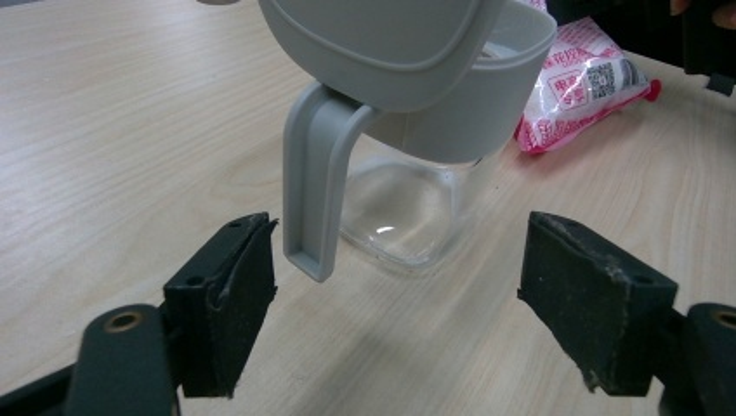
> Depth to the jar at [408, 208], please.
20.9 cm
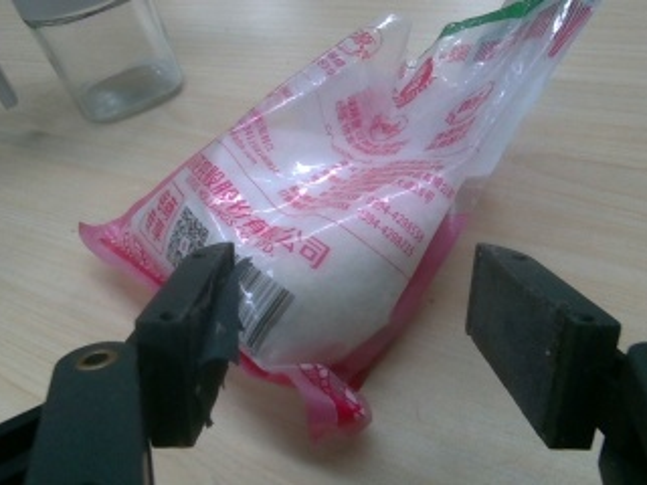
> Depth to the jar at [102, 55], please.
24.9 cm
